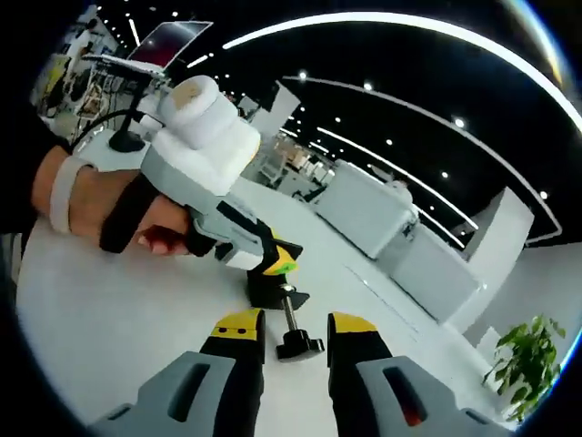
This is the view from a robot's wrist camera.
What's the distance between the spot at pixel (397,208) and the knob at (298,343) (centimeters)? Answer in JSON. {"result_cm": 68.2}
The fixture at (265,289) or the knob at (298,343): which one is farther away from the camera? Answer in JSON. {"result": "fixture"}
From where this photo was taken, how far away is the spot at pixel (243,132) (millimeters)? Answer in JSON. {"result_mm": 106}
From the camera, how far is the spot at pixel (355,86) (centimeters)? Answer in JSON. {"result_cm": 278.9}
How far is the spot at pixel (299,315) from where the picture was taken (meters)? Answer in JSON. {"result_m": 0.205}
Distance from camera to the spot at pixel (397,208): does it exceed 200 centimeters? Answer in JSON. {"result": false}
